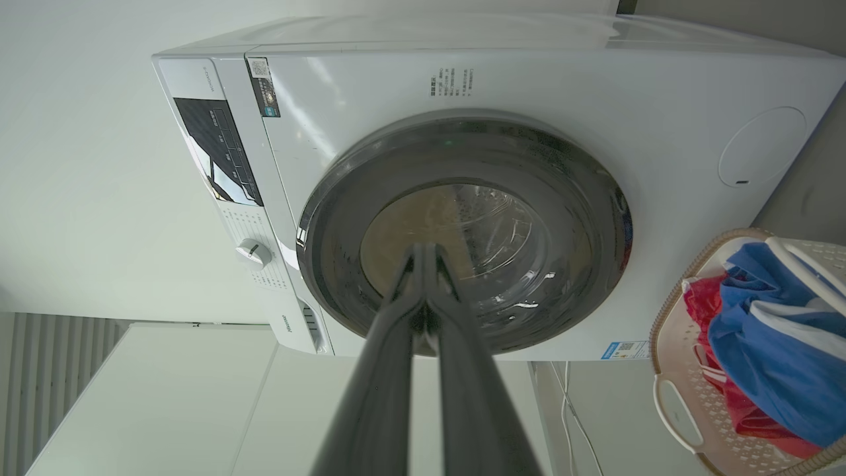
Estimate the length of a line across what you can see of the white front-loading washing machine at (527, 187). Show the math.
True size ≈ 80.9 cm
Opposite edges: (208, 187), (774, 187)
Apparent size = 774 - 208 = 566 px
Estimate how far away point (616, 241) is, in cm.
43.8
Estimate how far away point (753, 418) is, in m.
0.370
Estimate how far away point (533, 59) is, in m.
0.344
